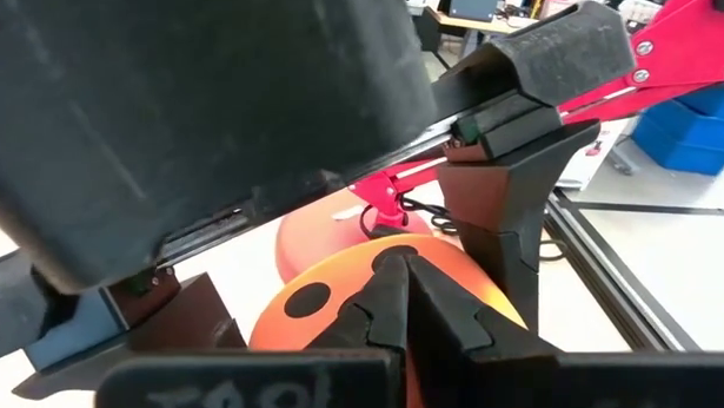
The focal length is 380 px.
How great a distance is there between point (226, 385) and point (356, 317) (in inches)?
1.36

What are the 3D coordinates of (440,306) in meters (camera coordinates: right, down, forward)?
(0.015, 0.020, 0.073)

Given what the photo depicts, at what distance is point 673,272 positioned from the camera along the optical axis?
5.764 feet

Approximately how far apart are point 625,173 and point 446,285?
9.241 feet

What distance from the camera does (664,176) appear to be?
7.780 ft

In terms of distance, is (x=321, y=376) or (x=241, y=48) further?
(x=241, y=48)

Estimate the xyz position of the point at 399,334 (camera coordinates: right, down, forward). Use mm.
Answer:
(6, 22, 64)

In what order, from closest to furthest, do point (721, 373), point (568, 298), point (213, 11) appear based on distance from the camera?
point (721, 373)
point (213, 11)
point (568, 298)

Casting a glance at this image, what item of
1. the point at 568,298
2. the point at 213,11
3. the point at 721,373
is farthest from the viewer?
the point at 568,298

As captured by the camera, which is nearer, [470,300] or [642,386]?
[642,386]

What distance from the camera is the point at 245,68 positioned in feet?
0.21

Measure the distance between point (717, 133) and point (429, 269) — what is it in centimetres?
292.9

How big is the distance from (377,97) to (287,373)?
0.166ft

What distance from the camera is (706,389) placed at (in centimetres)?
3.5

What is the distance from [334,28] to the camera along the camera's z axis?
0.06m

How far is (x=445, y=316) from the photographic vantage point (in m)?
0.07

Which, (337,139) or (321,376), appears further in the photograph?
(337,139)

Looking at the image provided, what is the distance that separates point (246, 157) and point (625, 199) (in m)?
2.64

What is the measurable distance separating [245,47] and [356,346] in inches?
2.02

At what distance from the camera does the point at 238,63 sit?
64 mm

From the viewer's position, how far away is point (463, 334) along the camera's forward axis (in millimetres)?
63

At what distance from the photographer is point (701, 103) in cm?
210.1

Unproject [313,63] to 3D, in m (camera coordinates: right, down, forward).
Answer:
(-0.008, -0.024, 0.066)
